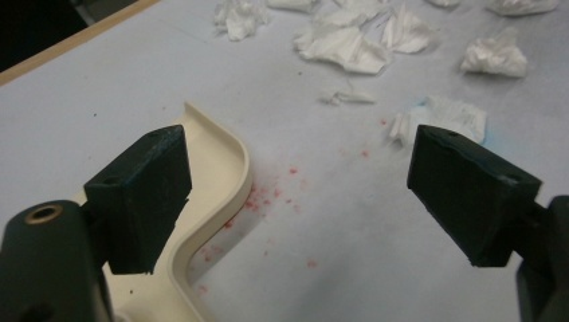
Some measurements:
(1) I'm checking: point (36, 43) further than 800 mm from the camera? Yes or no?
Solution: yes
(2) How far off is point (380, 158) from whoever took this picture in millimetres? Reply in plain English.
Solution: Looks like 177 mm.
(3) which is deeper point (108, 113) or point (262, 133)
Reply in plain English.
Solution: Point (108, 113) is more distant.
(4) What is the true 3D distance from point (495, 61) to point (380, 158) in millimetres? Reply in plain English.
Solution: It comes to 107 mm.
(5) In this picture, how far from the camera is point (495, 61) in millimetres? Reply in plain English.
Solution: It's about 193 mm away.
